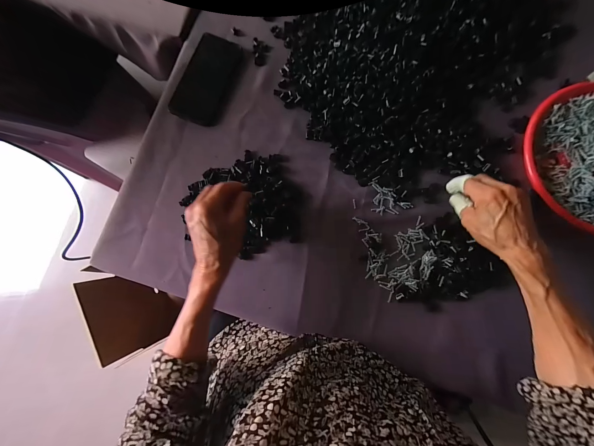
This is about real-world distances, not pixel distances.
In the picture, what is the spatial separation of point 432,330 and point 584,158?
1.175ft

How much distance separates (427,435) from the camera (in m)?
0.234

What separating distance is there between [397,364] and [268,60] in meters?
0.539

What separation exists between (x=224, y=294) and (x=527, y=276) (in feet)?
1.266

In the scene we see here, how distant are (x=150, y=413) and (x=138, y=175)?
1.118 feet

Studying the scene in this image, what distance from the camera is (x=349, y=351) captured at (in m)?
0.329

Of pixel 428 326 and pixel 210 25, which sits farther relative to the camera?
pixel 210 25

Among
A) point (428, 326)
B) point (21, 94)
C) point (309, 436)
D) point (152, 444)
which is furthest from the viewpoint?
point (21, 94)

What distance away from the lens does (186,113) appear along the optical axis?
43.1cm

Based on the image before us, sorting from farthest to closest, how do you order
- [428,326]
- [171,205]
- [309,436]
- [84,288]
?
[84,288]
[171,205]
[428,326]
[309,436]

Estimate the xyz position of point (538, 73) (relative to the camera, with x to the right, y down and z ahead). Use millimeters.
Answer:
(405, -251, 419)

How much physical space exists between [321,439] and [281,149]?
37.1 cm

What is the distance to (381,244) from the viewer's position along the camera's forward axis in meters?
0.389

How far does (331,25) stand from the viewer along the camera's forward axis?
43.8 centimetres

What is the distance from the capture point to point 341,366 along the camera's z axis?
310mm

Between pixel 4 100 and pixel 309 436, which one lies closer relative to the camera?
pixel 309 436

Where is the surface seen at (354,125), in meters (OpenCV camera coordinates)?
(0.092, -0.156, 0.400)

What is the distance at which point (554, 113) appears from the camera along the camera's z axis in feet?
1.286

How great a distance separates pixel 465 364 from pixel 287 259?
29.8cm

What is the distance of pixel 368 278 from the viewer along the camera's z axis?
384 mm

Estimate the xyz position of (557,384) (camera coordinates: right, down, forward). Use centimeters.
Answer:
(27.1, 16.8, 26.1)

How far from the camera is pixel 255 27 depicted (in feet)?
1.490

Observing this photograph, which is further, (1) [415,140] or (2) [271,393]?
(1) [415,140]
